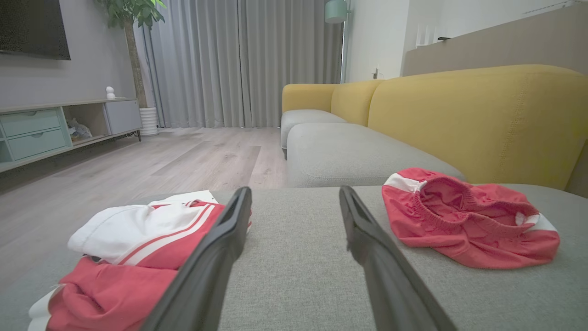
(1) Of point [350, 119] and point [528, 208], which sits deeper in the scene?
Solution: point [350, 119]
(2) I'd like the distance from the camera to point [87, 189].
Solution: 1.37 m
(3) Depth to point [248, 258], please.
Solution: 0.28 m
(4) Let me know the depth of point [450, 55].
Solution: 1.27 m
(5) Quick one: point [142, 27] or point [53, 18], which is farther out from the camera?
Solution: point [142, 27]
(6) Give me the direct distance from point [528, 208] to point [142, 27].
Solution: 4.36 m
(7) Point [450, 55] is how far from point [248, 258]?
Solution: 1.60 m
